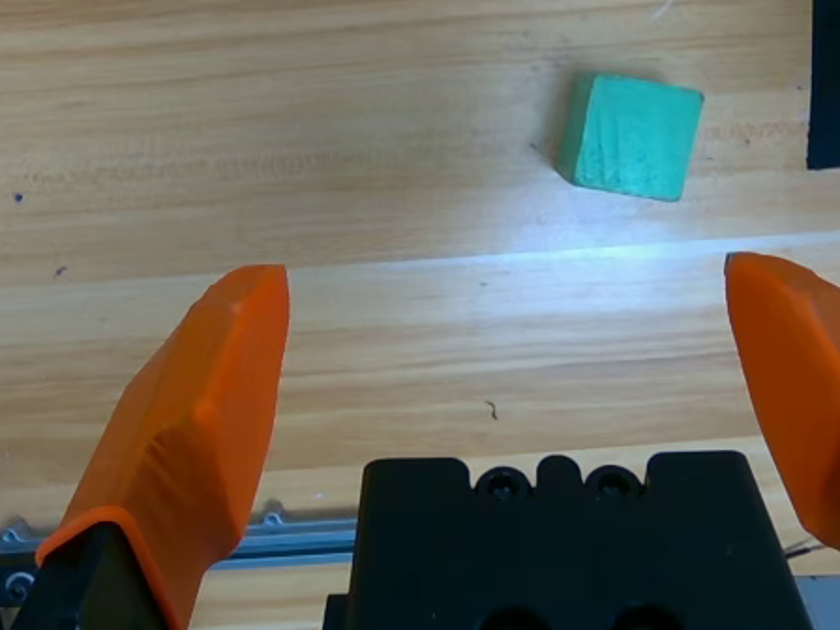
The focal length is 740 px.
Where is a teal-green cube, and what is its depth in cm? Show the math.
Location: (634, 128)
Opposite edges: (619, 191), (640, 79)
Size in the image = sqrt((640 - 619)^2 + (191 - 79)^2) = 114 px
Actual size: about 4.0 cm
Distance = focal length * actual size / size in the image = 740 * 4.0 / 114 = 26.0 cm
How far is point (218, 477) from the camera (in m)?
0.098
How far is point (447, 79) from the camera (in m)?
0.295
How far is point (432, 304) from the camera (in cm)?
31.4
